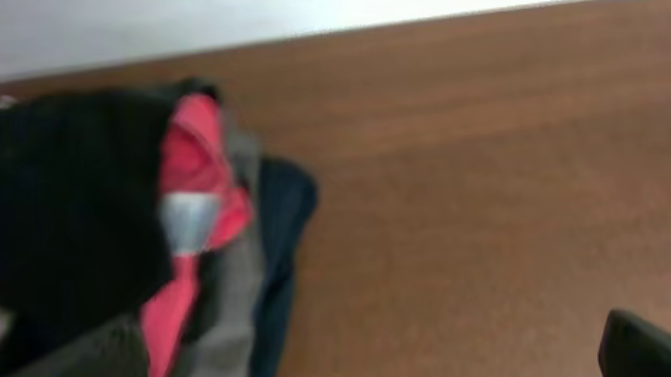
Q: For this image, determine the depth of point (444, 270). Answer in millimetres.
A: ~377 millimetres
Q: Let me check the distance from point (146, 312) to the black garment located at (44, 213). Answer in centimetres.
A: ~7.3 centimetres
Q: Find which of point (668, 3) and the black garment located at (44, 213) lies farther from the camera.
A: point (668, 3)
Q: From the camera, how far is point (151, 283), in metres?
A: ~0.255 metres
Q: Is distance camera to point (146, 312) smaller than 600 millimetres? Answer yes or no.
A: yes
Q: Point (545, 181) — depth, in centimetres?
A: ~40.6 centimetres
